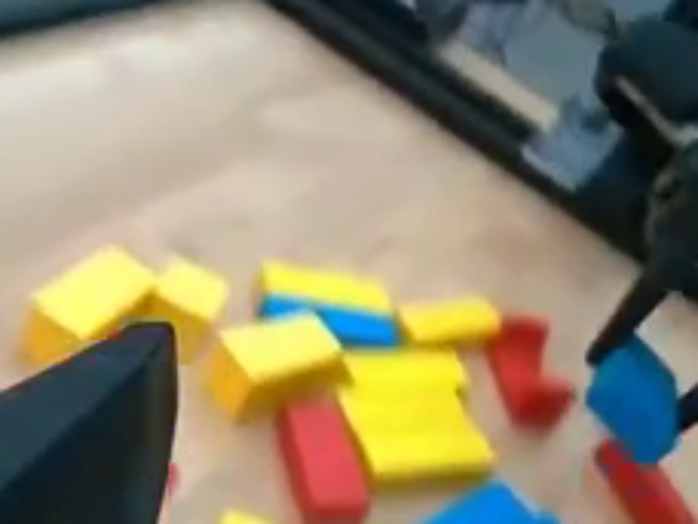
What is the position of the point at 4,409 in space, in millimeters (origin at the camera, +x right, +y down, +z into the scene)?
(-28, 12, 82)

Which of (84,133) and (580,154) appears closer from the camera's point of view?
(84,133)

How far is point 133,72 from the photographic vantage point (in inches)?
26.56

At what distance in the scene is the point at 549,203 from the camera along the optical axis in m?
0.789

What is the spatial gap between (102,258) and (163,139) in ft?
0.556

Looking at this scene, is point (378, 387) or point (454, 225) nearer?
point (378, 387)

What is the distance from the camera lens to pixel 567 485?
541 mm

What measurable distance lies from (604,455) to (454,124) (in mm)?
339

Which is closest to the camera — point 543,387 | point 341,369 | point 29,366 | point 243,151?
point 29,366

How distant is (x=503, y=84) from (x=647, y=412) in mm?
628

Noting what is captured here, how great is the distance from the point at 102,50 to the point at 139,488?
2.037 ft

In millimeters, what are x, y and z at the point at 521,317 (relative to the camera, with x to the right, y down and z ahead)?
(105, 33, 600)

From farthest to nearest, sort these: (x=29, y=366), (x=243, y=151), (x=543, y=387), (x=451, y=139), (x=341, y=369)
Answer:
(x=451, y=139), (x=243, y=151), (x=543, y=387), (x=341, y=369), (x=29, y=366)

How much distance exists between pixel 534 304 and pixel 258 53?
295mm

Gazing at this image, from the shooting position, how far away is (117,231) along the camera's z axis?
1.782 ft

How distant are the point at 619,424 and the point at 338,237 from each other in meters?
0.313

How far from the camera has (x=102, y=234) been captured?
1.759 feet

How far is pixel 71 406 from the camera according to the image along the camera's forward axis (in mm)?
84

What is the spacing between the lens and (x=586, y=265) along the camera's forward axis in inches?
29.08

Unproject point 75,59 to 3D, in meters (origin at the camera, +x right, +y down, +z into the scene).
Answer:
(-0.181, -0.134, 0.655)

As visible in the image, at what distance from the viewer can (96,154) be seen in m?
0.586

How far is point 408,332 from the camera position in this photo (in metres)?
0.563
